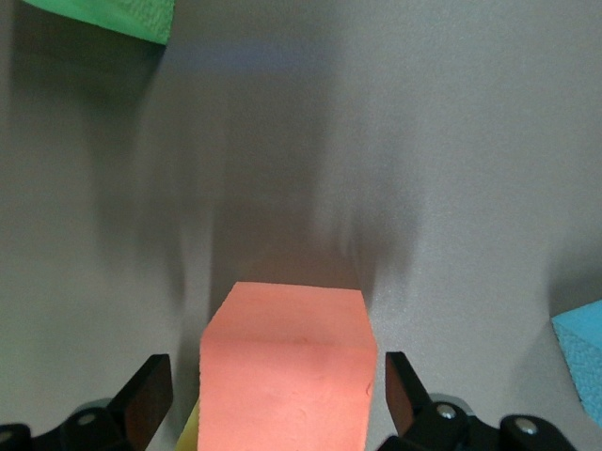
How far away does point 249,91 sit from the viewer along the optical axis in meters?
0.163

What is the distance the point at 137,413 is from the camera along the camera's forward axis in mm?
119

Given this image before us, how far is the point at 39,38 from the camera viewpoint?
16.3 cm

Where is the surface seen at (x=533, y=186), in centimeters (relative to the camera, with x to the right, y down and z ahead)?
(10.6, -1.9, 16.7)

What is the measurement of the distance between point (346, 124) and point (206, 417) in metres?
0.131

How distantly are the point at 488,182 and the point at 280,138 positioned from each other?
9.8 centimetres

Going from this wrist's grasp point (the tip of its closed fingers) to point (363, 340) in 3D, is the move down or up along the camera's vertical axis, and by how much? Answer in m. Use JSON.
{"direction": "up", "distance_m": 0.020}

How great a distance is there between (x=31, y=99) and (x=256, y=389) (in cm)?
16.5

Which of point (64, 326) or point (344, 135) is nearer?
point (344, 135)

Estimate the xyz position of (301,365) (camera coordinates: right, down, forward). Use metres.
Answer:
(-0.001, 0.047, 0.123)

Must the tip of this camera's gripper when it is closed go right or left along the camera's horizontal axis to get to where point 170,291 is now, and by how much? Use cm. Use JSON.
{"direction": "left", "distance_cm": 5.5}

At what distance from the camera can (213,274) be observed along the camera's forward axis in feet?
0.588

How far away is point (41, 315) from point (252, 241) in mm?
118

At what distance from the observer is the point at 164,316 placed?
184 millimetres

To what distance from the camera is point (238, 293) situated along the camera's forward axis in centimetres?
16.2

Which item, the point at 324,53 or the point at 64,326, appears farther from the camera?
the point at 64,326

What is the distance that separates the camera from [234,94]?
0.164 m

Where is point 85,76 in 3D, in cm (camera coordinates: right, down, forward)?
(-10.0, -6.9, 16.5)

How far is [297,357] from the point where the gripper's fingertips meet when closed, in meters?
0.045

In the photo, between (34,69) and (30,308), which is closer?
(34,69)

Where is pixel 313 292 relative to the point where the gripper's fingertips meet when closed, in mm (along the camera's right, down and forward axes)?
(16, -29, 6)

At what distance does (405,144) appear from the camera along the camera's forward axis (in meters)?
0.165

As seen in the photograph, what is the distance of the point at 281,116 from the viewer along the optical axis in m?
0.165

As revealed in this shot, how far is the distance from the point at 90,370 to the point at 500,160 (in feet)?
0.757

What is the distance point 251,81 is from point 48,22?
3.71 inches
